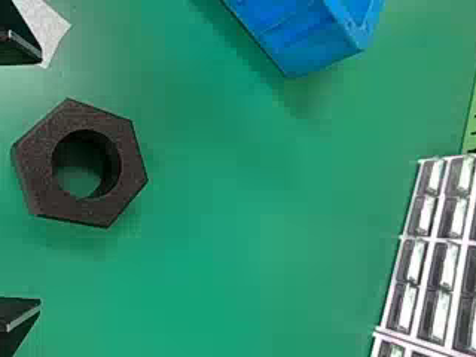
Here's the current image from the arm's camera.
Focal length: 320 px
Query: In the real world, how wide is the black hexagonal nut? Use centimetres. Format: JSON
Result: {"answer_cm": 9.4}
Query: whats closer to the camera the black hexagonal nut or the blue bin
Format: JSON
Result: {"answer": "black hexagonal nut"}
